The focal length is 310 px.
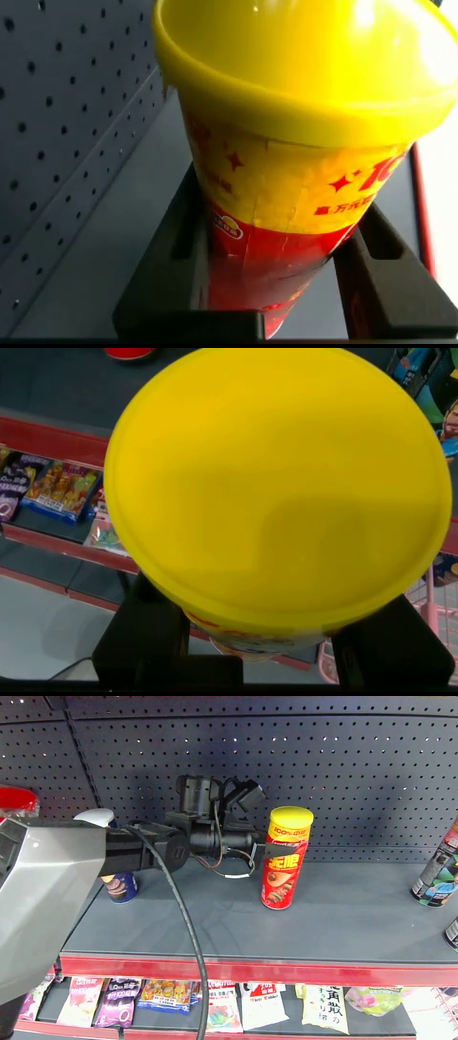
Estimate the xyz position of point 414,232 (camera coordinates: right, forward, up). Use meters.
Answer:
(0.168, 0.272, -0.055)

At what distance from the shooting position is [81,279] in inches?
9.75

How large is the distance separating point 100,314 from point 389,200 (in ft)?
0.886

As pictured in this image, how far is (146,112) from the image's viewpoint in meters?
0.353

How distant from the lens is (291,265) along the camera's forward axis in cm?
8.3

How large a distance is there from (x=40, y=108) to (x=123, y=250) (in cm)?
12.5

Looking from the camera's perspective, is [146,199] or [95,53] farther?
[146,199]

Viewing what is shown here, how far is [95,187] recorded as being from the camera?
0.289 metres

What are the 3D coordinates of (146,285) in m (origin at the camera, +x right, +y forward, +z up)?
(-0.018, 0.069, -0.025)

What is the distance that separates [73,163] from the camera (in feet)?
0.831

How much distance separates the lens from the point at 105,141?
0.291m

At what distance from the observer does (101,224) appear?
280 mm

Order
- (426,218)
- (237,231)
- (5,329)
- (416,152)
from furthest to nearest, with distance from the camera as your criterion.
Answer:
(416,152) → (426,218) → (5,329) → (237,231)

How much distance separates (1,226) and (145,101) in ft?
0.625

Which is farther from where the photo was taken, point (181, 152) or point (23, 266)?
point (181, 152)

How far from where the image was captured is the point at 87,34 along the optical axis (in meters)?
0.240

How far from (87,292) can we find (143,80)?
0.210m

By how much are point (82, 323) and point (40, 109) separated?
0.500 feet

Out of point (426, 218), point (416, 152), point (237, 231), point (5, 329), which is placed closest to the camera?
point (237, 231)

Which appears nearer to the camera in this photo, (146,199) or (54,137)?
(54,137)

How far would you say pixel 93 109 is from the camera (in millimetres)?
266

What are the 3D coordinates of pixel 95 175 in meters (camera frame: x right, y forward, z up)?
(-0.119, 0.287, -0.003)
